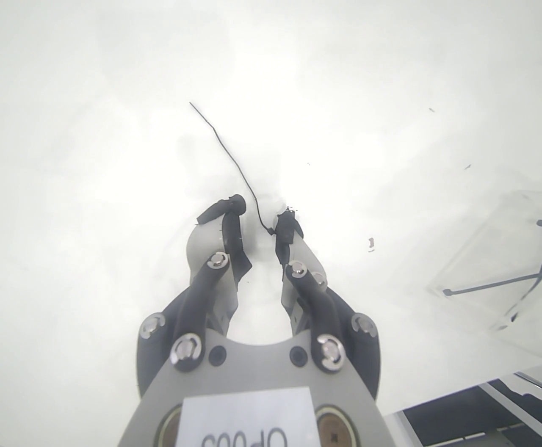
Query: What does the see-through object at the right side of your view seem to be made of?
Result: Clear plastic, by the look of it
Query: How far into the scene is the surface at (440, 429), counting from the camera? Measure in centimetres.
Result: 46.2
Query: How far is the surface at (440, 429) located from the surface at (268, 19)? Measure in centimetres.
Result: 83.7
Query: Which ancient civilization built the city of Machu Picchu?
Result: The Inca built Machu Picchu in the 15th century.
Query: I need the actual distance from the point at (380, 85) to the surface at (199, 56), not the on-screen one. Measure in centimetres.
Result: 10.4
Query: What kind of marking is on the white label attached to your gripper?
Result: Dark printed characters, upside down
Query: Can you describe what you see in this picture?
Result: My two-fingered gripper is over a white surface with a thin dark strand by its fingertips, a few small specks around, and a see-through object off to the right.
